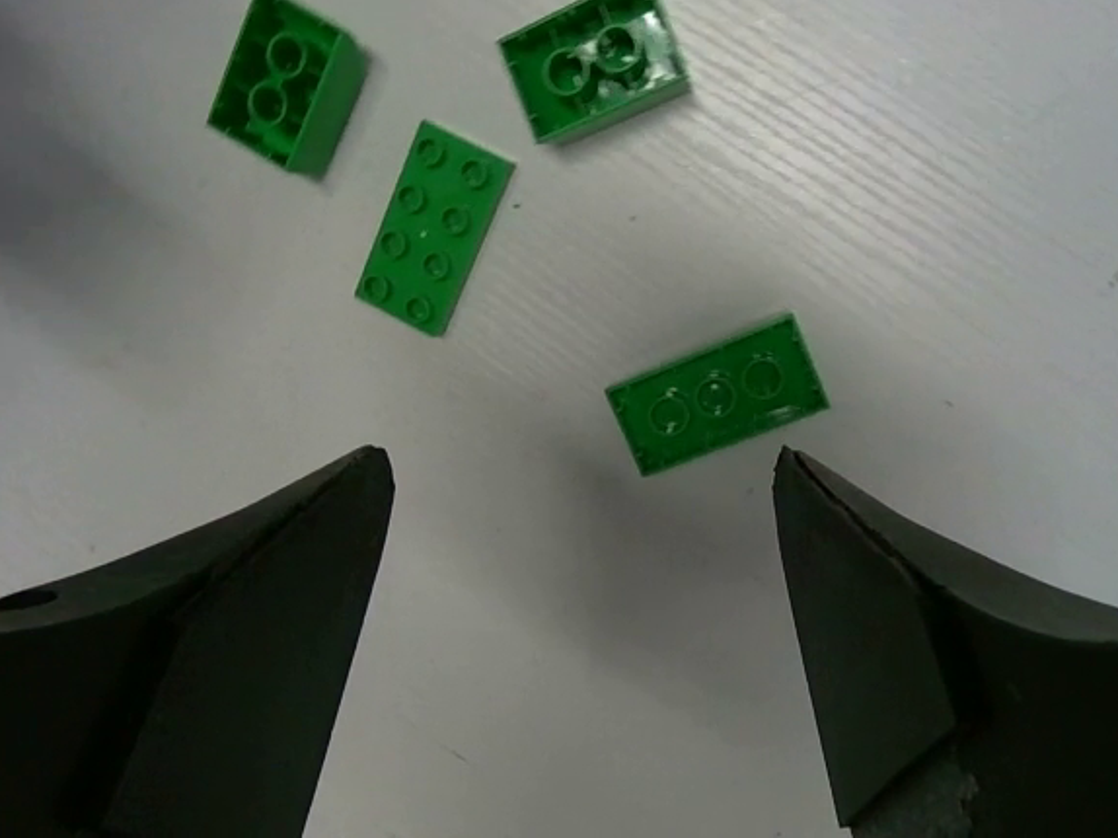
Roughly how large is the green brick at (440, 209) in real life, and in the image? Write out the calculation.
Physical size ≈ 6.1 cm
Edge pixels: (396, 315), (468, 143)
Apparent size = √((468 - 396)² + (315 - 143)²) = 186 px
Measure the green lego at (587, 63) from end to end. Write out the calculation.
Physical size ≈ 4.7 cm
Edge pixels: (518, 93), (669, 29)
Apparent size = √((669 - 518)² + (93 - 29)²) = 164 px
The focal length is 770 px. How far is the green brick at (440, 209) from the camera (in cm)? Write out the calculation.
Distance = focal length × physical size / apparent size = 770 × 6.1 / 186 = 25.3 cm
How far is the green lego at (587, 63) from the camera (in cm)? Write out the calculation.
Distance = focal length × physical size / apparent size = 770 × 4.7 / 164 = 22.1 cm
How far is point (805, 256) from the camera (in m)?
0.238
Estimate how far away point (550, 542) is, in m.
0.272
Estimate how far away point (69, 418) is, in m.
0.298
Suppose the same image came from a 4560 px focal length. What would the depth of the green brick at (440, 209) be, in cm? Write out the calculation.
Distance = focal length × physical size / apparent size = 4560 × 6.1 / 186 = 149.5 cm
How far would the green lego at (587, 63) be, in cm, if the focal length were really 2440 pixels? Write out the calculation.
Distance = focal length × physical size / apparent size = 2440 × 4.7 / 164 = 69.9 cm
